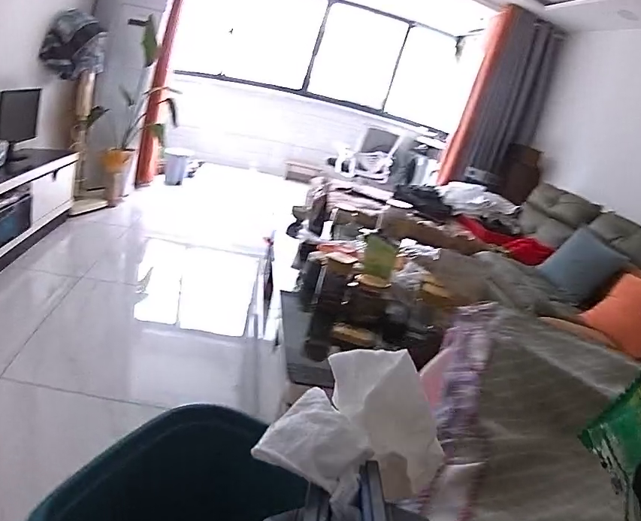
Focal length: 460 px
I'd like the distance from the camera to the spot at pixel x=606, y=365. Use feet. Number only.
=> 1.3
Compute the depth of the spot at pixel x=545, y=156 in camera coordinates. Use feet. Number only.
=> 11.4
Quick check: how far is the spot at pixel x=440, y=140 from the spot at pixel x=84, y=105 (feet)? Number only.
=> 11.3
